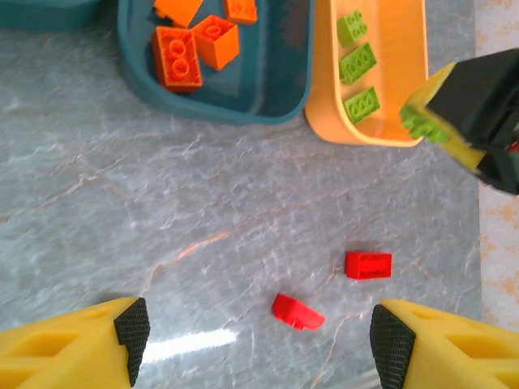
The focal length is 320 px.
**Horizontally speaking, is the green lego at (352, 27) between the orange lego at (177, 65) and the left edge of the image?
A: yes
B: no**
B: no

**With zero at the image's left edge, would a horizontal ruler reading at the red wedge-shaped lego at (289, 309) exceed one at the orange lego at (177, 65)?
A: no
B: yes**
B: yes

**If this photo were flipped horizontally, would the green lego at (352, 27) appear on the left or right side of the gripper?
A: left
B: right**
A: left

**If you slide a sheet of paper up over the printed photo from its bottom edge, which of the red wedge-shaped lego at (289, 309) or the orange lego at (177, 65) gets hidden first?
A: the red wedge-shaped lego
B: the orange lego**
A: the red wedge-shaped lego

